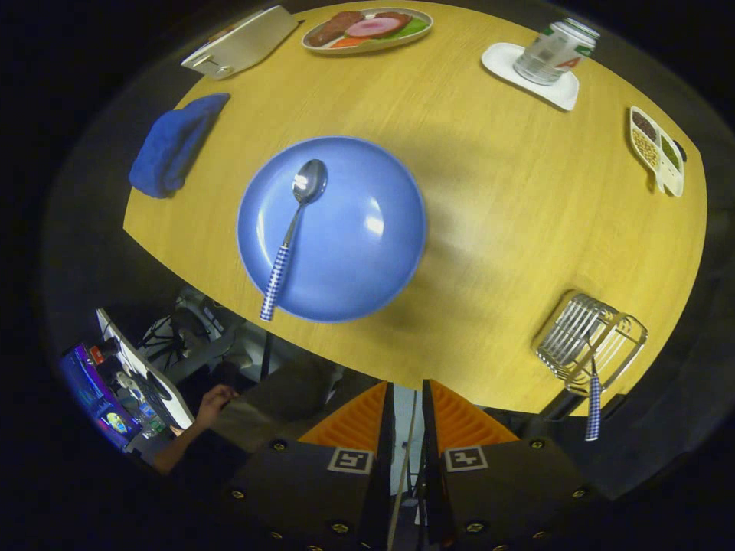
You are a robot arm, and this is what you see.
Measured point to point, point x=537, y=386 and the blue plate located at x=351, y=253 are 12.7 in apart.
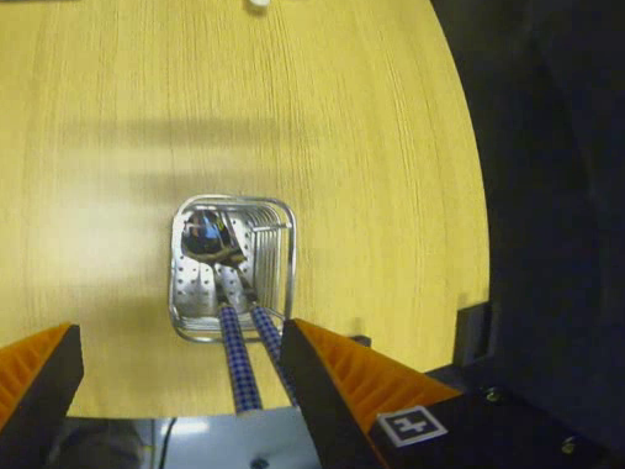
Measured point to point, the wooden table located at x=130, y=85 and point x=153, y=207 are 5.1 in apart.
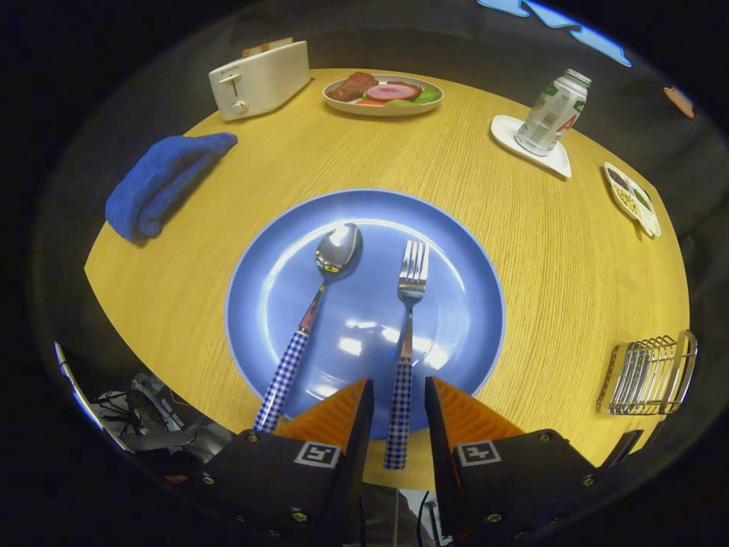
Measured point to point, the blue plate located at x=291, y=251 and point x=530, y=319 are 8.4 in apart.
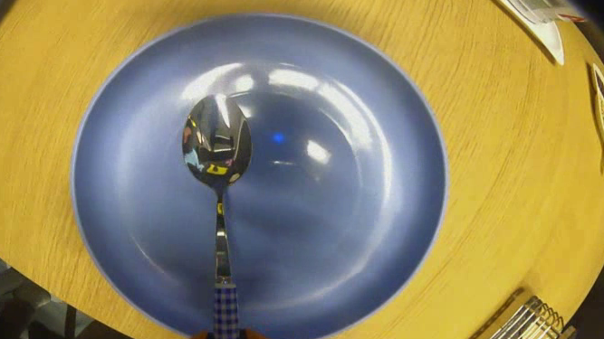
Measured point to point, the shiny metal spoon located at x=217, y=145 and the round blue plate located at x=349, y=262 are 4.4 in apart.
